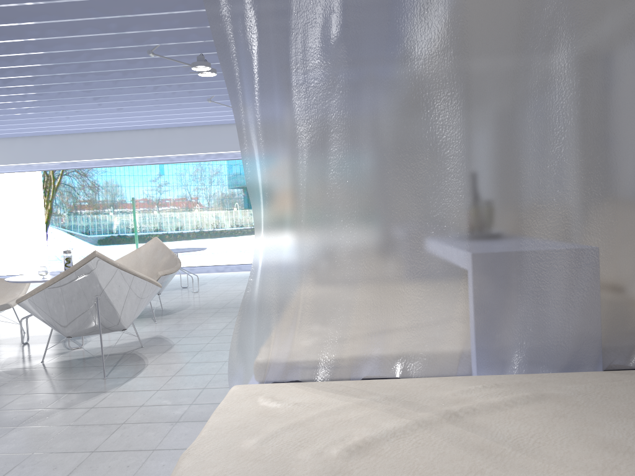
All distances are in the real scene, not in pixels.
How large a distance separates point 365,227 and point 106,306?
227 cm

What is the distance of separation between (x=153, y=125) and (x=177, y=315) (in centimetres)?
480

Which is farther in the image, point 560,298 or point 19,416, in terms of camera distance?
point 19,416

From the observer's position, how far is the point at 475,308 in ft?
5.72

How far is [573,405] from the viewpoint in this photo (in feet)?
4.40

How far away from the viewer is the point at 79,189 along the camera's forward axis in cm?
1103

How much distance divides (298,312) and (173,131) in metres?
7.87

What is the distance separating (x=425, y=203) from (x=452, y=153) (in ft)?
0.59

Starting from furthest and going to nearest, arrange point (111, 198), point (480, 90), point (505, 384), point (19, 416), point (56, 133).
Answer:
point (111, 198)
point (56, 133)
point (19, 416)
point (480, 90)
point (505, 384)

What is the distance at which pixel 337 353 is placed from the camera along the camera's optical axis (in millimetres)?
1769

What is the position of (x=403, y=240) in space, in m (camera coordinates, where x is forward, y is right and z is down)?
(1.80, 0.28, 0.01)

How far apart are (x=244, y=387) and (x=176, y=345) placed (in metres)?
2.52

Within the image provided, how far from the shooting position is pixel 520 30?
1.77m

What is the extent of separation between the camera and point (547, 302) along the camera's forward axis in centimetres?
179

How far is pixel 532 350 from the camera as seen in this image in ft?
5.83

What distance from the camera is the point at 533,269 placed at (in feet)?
5.91

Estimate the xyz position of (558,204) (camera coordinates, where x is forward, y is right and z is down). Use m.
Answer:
(1.76, 0.77, -0.11)

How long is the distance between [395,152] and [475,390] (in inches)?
30.1

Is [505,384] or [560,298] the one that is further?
[560,298]

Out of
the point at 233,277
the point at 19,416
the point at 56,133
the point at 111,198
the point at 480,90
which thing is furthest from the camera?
the point at 111,198

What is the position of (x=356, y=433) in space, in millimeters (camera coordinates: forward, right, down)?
(1219, 87, 434)

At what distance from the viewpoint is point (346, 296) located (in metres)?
1.78

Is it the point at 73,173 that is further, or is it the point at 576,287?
the point at 73,173
